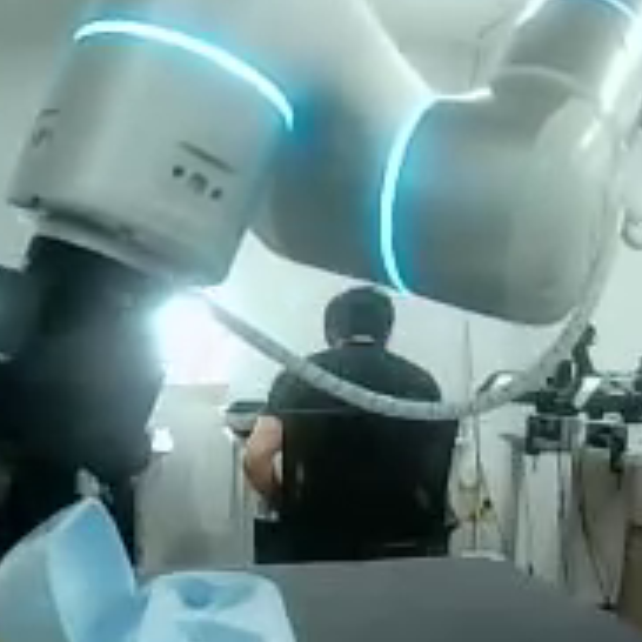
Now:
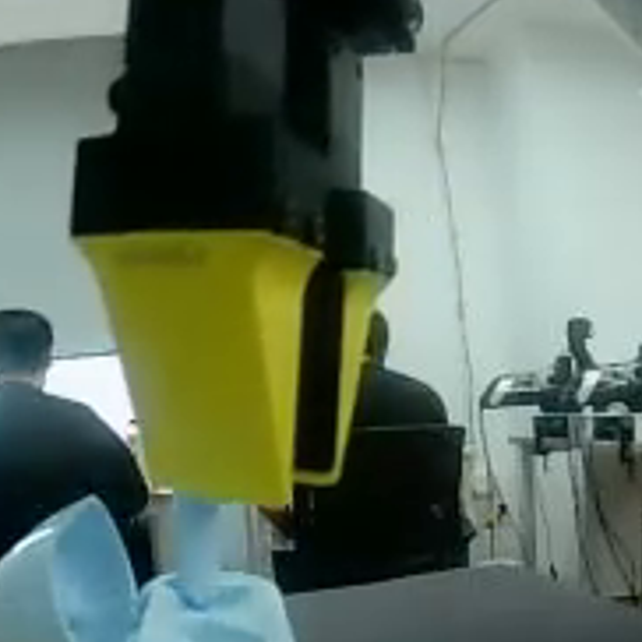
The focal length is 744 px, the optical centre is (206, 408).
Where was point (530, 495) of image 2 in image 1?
[516, 493]
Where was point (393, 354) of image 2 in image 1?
[395, 337]
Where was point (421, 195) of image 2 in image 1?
hidden
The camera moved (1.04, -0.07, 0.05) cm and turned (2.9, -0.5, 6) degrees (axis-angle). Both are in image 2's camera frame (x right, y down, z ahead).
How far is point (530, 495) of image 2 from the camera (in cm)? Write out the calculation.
Match in image 1: (516, 493)
Lens distortion: too large to triangulate
Depth by eye: about 250.9 cm
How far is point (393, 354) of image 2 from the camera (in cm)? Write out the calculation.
Match in image 1: (395, 337)
Lens distortion: small
Corrected for the turn = (395, 337) rotated by (-2.9, 0.5, -6) degrees = (395, 355)
Shift in x = 395 - 393 = 2 px, too small to triangulate
Depth by eye: about 287.3 cm
